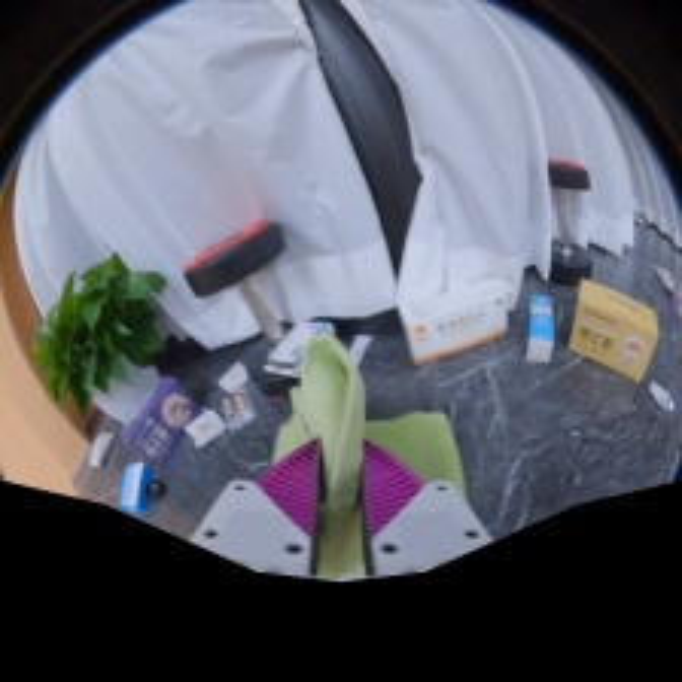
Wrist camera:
Question: The spot at pixel [312, 126] and the spot at pixel [360, 199]: which is further from the camera?
(A) the spot at pixel [360, 199]
(B) the spot at pixel [312, 126]
Answer: (A)

Question: Could you estimate how much farther the spot at pixel [531, 503] is from the camera than the spot at pixel [382, 509]?
(A) 0.032 meters
(B) 0.055 meters
(C) 0.096 meters
(D) 0.165 meters
Answer: (C)

Question: Ranking the spot at pixel [427, 537] and the spot at pixel [278, 418] by distance from the camera, which comes out farther?
(A) the spot at pixel [278, 418]
(B) the spot at pixel [427, 537]
Answer: (A)

Question: What's the range from the camera to the spot at pixel [178, 147]?
(A) 0.145 meters
(B) 0.249 meters
Answer: (B)

Question: Roughly how far is the spot at pixel [531, 503] from the spot at pixel [427, 537] in the actual scene?
(A) 0.131 meters
(B) 0.417 meters
(C) 0.234 meters
Answer: (C)

Question: how far is it the spot at pixel [312, 126] to the spot at pixel [178, 147]
(A) 0.882 meters
(B) 0.097 meters
(C) 0.203 meters
(D) 0.423 meters
Answer: (C)

